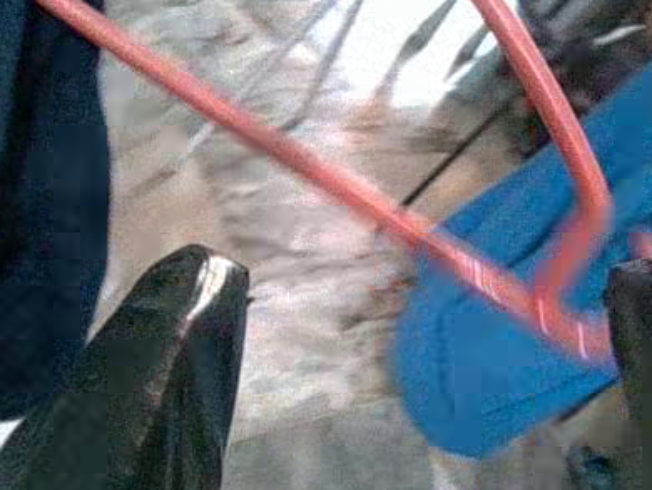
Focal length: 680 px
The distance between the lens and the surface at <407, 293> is 1319 millimetres.
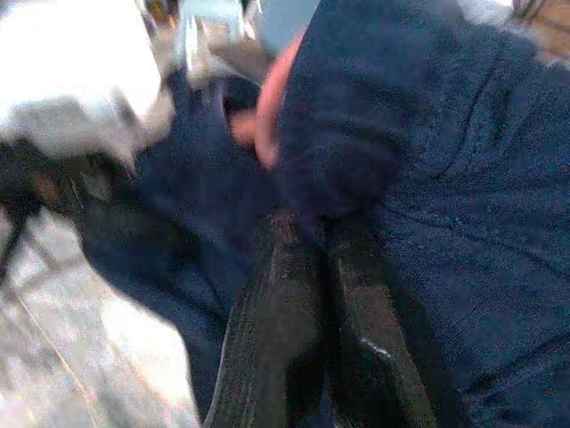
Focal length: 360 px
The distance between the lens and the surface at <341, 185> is 82 millimetres.
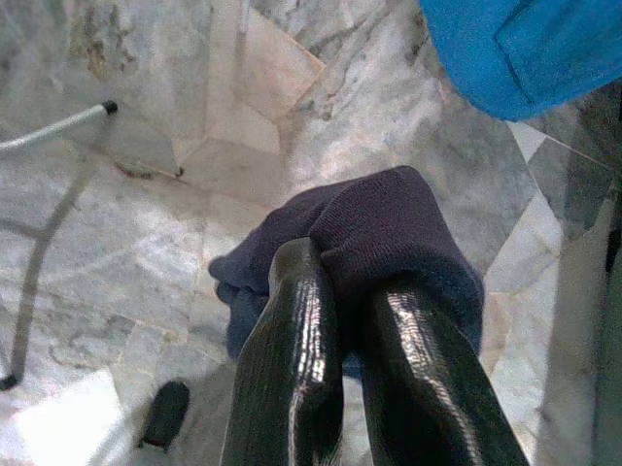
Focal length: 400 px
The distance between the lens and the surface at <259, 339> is 63 millimetres.
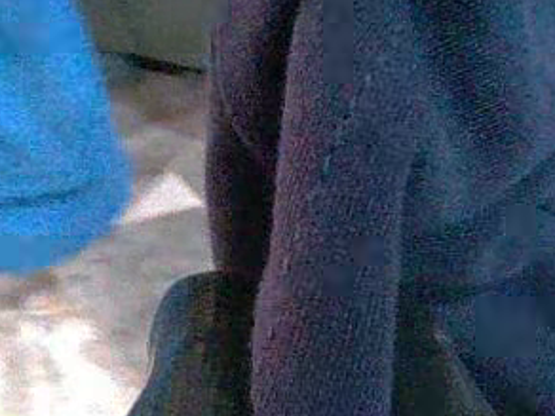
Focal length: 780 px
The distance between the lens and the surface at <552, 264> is 102 millimetres.
